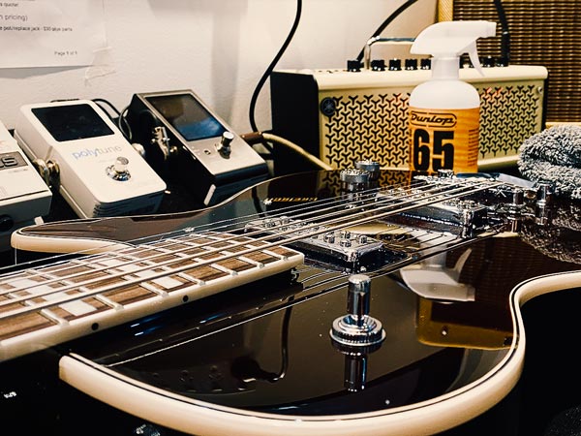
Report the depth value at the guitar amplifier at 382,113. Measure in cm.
114.4 cm.
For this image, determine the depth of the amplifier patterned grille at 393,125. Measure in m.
1.149 m.
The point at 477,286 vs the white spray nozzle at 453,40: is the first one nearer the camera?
Yes.
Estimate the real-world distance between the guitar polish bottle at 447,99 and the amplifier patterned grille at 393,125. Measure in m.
0.138 m.
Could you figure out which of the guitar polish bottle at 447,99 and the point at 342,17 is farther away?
The point at 342,17.
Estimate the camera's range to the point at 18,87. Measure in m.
1.063 m.
